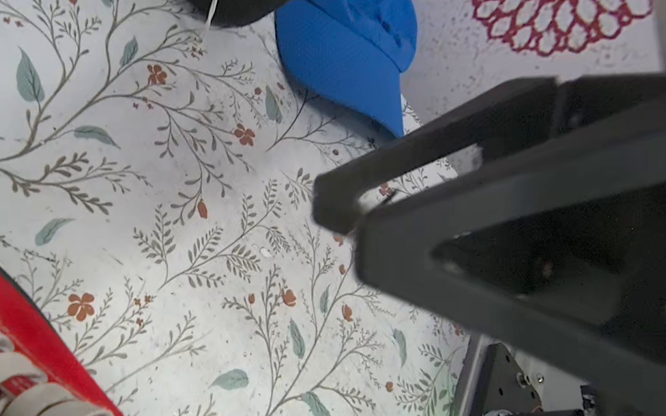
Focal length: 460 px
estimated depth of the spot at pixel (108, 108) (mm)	247
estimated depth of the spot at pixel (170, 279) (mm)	232
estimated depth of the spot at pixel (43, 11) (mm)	239
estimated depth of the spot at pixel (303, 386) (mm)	277
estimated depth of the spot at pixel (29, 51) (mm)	222
